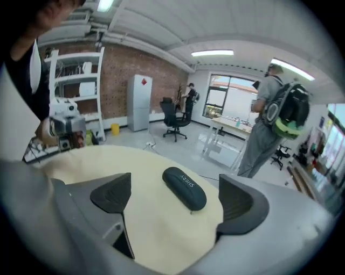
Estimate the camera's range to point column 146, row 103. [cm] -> 209.3 centimeters
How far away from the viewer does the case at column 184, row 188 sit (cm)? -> 22.3 centimeters
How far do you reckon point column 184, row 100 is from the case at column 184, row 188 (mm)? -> 4149 millimeters
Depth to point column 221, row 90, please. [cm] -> 318.4 centimeters
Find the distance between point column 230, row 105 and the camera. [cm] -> 315.2 centimeters
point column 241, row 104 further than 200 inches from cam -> no
